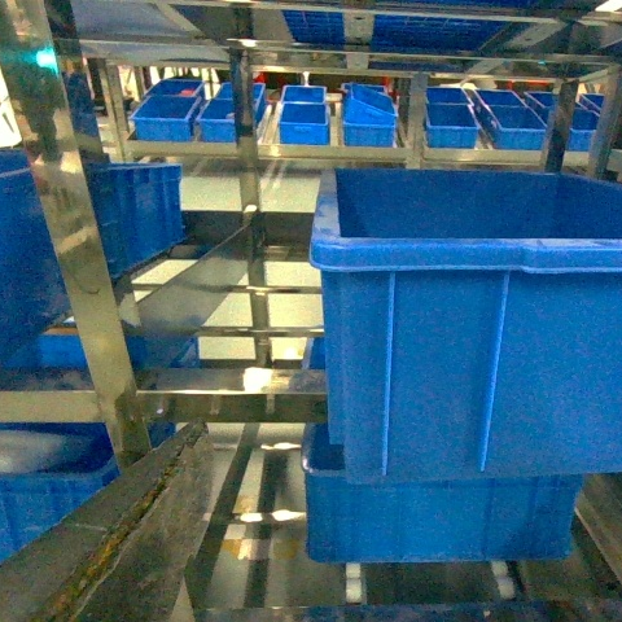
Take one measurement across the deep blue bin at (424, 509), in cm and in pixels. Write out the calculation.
True size ≈ 39.7 cm
Edge pixels: (305, 490), (569, 534)
Size in pixels = sqrt((569 - 305)^2 + (534 - 490)^2) = 268 px
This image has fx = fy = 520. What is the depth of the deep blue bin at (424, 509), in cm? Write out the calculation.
Distance from the camera = focal length * true size / size in pixels = 520 * 39.7 / 268 = 77.0 cm
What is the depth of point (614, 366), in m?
0.334
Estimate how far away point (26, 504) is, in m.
0.707
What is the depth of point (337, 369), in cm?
33.7
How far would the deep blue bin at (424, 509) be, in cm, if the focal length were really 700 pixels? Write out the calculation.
Distance from the camera = focal length * true size / size in pixels = 700 * 39.7 / 268 = 103.7 cm
